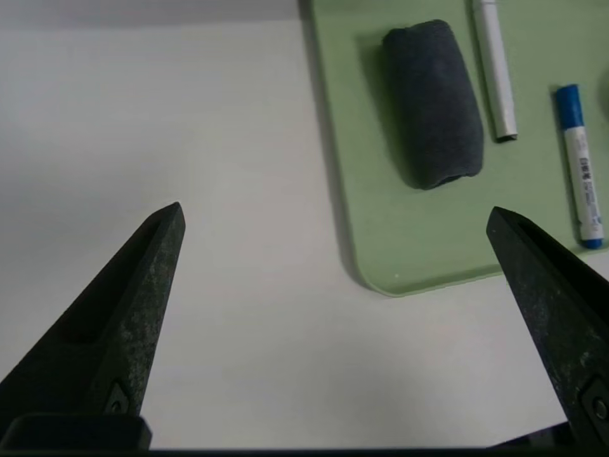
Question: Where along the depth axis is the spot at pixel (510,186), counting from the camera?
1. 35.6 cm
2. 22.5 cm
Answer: 1

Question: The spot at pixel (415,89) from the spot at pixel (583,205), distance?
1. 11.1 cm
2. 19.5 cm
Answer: 2

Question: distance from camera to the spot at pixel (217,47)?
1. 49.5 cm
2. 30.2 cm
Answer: 2

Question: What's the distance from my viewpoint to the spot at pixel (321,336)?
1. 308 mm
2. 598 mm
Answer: 1

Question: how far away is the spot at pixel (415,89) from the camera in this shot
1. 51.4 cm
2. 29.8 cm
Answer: 2

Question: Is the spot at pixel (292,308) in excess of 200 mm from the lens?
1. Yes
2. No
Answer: 1

